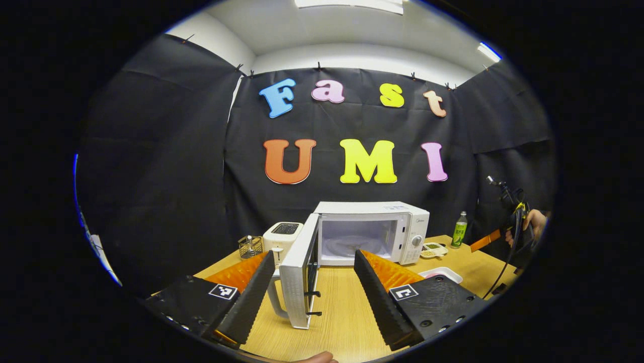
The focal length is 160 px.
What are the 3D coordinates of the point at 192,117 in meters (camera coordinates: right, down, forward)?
(-0.683, -0.408, 0.595)

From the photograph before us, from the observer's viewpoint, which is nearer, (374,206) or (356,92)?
(374,206)

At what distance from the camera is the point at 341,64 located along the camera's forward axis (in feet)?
2.988

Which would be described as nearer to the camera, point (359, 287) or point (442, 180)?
point (359, 287)

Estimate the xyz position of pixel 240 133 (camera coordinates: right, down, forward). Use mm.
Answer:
(-489, -355, 873)

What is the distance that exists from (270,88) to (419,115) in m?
1.056

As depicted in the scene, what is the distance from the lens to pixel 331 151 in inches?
36.04

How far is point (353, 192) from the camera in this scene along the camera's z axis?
90.1 centimetres

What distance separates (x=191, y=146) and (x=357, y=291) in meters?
0.996

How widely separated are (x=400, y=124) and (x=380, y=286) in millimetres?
1081

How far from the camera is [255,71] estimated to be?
0.921 meters

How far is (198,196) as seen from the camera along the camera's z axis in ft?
2.214

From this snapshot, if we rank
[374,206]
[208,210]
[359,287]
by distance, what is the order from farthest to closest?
[208,210] → [374,206] → [359,287]

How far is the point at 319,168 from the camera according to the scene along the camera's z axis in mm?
909

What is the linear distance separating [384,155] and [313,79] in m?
0.770

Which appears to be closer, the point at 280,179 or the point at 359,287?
the point at 359,287

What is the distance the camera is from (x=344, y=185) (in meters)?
0.904

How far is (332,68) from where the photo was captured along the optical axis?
0.905 meters

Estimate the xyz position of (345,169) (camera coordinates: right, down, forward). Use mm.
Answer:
(152, -95, 907)

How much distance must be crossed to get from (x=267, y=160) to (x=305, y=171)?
0.235 metres

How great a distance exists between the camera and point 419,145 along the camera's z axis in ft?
2.823

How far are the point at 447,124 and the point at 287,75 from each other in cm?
124.2

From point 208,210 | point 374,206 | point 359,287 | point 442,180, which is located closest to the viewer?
point 359,287
